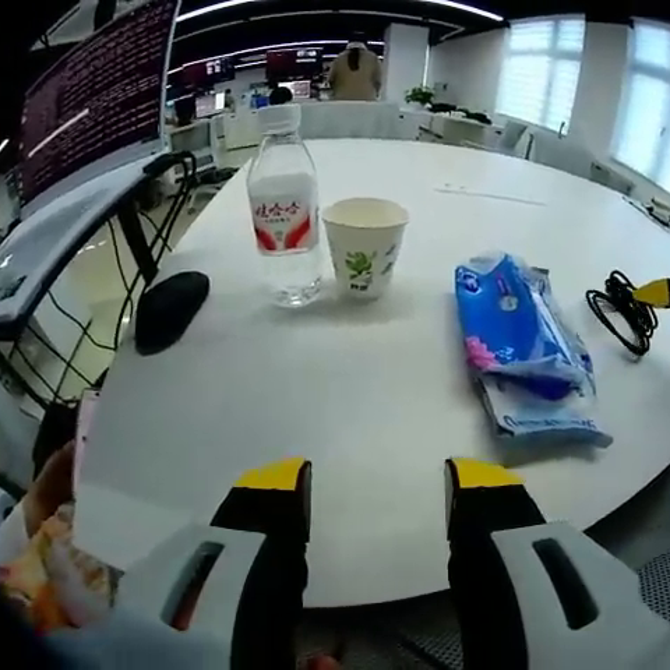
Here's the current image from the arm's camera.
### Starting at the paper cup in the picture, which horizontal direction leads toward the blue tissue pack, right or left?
Right.

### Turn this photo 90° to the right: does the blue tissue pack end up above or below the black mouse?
Below.

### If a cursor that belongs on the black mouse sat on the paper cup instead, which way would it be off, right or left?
Right.

